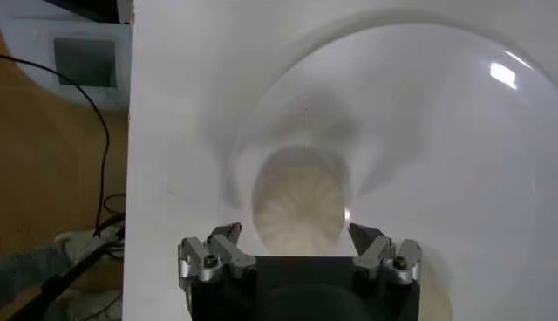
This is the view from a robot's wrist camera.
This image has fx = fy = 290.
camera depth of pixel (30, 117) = 39.8 inches
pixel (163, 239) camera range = 10.8 inches
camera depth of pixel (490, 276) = 10.4 inches
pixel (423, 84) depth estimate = 9.8 inches
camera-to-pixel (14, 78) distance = 39.1 inches
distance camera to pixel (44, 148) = 40.1 inches
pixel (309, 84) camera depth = 9.5 inches
